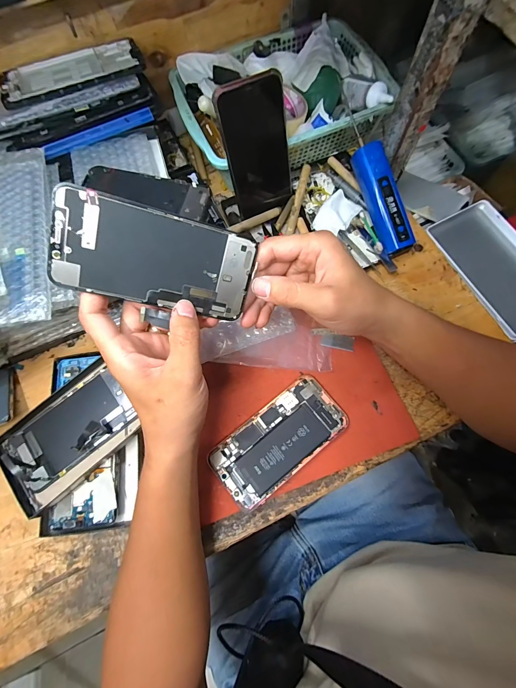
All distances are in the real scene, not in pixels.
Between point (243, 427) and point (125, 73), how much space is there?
40.8 cm

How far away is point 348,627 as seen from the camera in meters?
0.33

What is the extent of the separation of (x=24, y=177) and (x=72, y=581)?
1.315 ft

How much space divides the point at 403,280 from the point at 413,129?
6.43 inches

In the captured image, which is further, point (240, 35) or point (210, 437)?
point (240, 35)

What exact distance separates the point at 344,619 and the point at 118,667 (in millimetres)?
226

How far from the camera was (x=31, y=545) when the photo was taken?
31.7cm

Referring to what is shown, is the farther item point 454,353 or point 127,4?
point 127,4

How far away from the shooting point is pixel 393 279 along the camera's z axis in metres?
0.39

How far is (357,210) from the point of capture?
1.359 feet

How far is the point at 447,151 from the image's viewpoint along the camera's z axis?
0.56 m

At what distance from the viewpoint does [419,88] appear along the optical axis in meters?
0.30

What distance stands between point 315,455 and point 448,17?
0.40 meters

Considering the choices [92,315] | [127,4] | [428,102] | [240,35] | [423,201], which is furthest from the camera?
[423,201]

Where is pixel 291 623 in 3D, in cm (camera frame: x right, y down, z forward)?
(4.2, 35.0, 38.7)

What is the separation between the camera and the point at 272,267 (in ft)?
0.89

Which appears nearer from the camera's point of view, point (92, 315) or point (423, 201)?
point (92, 315)

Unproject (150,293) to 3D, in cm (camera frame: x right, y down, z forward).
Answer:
(-8.4, -4.0, 24.1)

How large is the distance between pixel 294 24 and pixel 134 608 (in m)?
0.69

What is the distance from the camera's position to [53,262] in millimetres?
218

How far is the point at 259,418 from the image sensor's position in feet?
1.11

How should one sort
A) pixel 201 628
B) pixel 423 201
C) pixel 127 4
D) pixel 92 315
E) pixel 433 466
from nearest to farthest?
pixel 92 315, pixel 201 628, pixel 127 4, pixel 423 201, pixel 433 466

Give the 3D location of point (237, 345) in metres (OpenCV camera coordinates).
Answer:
(-0.024, 0.002, 0.359)
